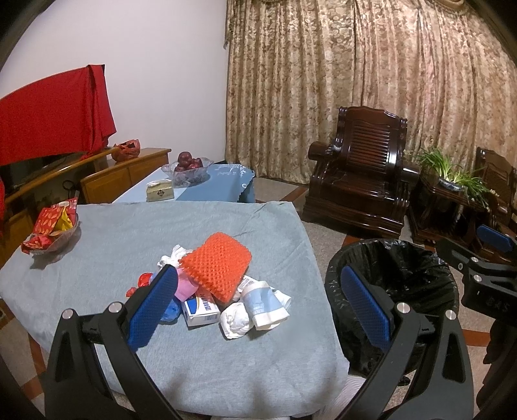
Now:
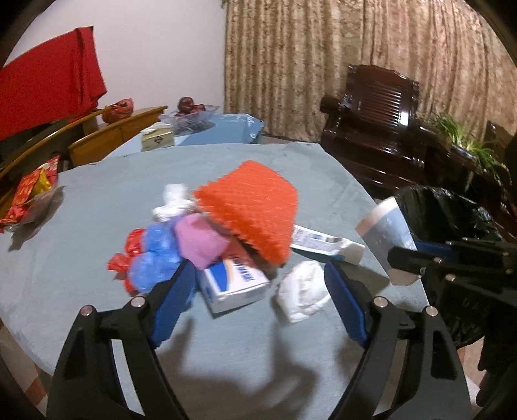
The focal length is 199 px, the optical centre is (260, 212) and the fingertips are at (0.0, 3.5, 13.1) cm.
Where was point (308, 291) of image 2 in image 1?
[232, 322]
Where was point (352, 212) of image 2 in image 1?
[294, 268]
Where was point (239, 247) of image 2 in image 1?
[205, 291]
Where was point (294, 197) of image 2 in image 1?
[247, 259]
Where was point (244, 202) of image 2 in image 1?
[206, 266]
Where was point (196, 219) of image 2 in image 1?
[180, 273]
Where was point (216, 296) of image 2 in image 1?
[189, 316]
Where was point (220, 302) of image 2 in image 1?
[190, 320]
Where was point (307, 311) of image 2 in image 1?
[239, 332]
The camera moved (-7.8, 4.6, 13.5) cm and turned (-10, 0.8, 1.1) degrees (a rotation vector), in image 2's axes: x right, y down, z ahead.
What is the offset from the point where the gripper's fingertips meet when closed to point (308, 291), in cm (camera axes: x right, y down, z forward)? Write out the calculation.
Match in image 1: (232, 322)
Lens distortion: large, but it has little effect on this depth
With the camera's turn undone = (232, 322) rotated by (10, -0.8, -1.1) degrees = (233, 281)
Shift in x = 233 - 308 = -75 px
Pixels from centre = 233 - 260 = -27 px
Depth = (focal length · move right - pixels from centre · move ahead) / shift = (199 · (-7.8) - (-27) · 13.5) / (-75) = (-1552.2 - (-364.5)) / (-75) = -1187.7 / (-75) = 15.8 cm
Right of the camera ≈ 4.1 cm
Down from the camera ≈ 6.9 cm
Offset = (right, down, depth) - fingertips = (4.1, 6.9, 15.8) - (0.0, 3.5, 13.1) = (4.1, 3.4, 2.7) cm
Between the fingers? no
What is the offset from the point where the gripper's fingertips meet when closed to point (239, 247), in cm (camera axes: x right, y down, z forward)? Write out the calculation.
Match in image 1: (205, 291)
Lens distortion: too large to triangulate
Estimated depth ≈ 20.9 cm
Right of the camera = (x - centre x) · depth / focal length = (239 - 260) · 20.9 / 199 = -2.2 cm
Down from the camera = (y - centre y) · depth / focal length = (247 - 212) · 20.9 / 199 = 3.7 cm
Offset = (right, down, depth) - fingertips = (-2.2, 3.7, 20.9) - (0.0, 3.5, 13.1) = (-2.2, 0.2, 7.8) cm
Between the fingers? no
